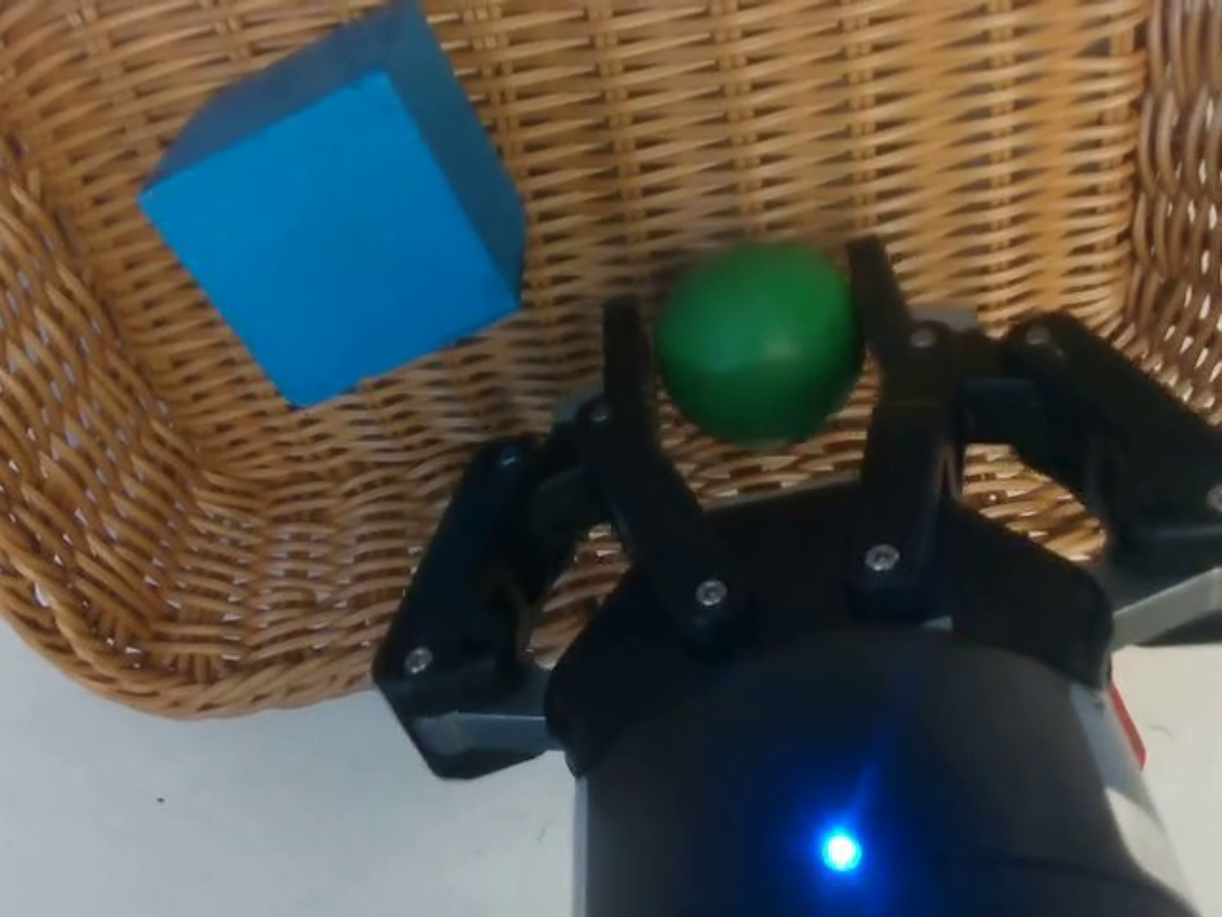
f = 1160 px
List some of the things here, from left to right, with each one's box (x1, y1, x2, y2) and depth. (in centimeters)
brown wicker basket: [0, 0, 1222, 716]; 29.4 cm
blue cube: [141, 2, 525, 405]; 20.2 cm

